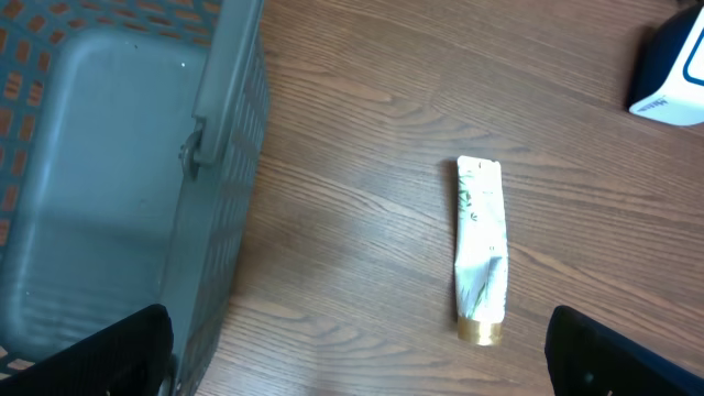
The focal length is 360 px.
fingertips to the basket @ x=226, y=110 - 102 mm.
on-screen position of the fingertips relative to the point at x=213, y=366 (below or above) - Above.
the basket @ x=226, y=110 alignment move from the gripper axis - 52 mm to the left / 40 mm up.
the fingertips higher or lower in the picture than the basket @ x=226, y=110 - Lower.
